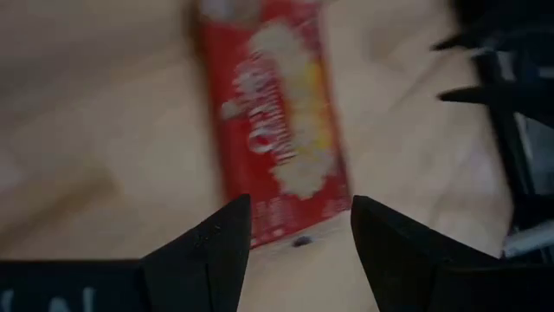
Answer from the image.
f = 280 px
- Distance from the spot at 273,128 to the spot at 421,74? Use cm.
- 29.8cm
- So how far is the spot at 413,50 from the spot at 471,206? Use cm.
- 26.6cm
- For this image, determine the depth of the spot at 421,74. Use cm.
- 38.7cm
